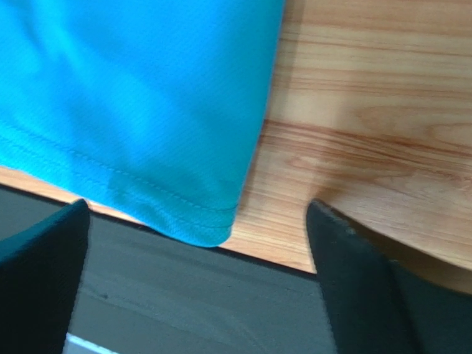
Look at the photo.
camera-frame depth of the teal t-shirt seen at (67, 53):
15.1 centimetres
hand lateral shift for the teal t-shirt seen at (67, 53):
left 5.1 centimetres
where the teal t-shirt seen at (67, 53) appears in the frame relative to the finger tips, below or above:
above
